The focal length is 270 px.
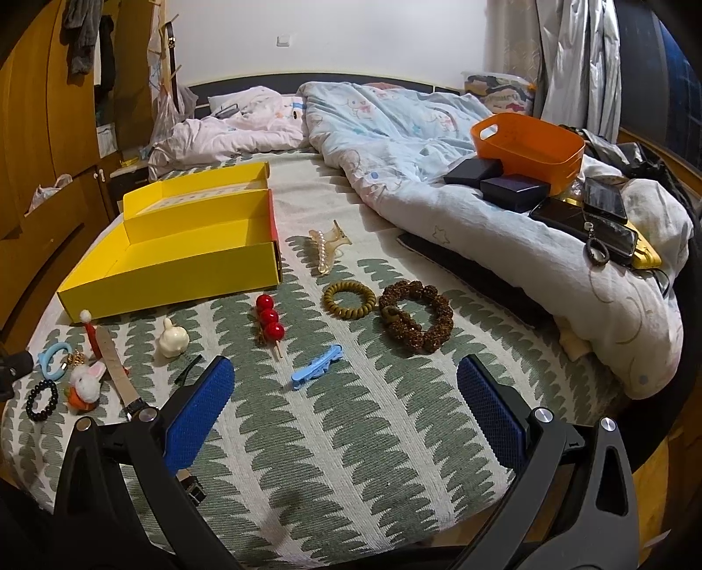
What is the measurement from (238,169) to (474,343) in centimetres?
70.2

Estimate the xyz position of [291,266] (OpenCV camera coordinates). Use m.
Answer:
(-0.071, -0.019, 0.344)

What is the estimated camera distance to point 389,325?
265 mm

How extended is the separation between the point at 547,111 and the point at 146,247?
2059 millimetres

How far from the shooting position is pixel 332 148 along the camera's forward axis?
0.797 meters

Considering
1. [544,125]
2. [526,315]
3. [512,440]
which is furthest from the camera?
[544,125]

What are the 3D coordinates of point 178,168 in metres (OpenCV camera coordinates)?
(-0.695, -0.468, 0.899)

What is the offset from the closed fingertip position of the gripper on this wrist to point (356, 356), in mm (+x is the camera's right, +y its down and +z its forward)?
(7, 32, 113)

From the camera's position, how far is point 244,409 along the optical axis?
198 millimetres

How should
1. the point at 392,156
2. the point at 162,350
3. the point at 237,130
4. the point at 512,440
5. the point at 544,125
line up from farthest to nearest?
1. the point at 237,130
2. the point at 392,156
3. the point at 544,125
4. the point at 162,350
5. the point at 512,440

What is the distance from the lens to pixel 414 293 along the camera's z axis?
12.18 inches

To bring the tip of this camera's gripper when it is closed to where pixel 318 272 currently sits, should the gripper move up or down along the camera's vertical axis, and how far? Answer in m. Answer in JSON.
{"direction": "up", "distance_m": 0.047}

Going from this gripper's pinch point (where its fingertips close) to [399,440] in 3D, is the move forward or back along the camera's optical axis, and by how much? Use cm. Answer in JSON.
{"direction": "forward", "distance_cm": 5.3}

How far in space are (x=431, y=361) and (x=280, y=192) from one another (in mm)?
506

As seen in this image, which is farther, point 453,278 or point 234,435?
point 453,278

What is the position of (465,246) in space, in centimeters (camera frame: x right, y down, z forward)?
(15.4, -4.6, 32.7)

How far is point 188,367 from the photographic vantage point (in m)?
0.221

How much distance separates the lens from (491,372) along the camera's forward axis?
0.728ft

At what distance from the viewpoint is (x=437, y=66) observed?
5.104ft

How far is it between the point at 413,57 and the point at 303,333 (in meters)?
2.208

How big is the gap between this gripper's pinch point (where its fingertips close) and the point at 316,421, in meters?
0.100

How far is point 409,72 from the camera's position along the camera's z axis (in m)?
1.565

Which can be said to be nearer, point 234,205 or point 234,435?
point 234,435

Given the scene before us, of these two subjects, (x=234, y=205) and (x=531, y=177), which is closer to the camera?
(x=531, y=177)

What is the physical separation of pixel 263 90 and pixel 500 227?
154.3 cm

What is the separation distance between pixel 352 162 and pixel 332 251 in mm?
346

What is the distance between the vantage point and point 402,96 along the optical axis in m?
1.247
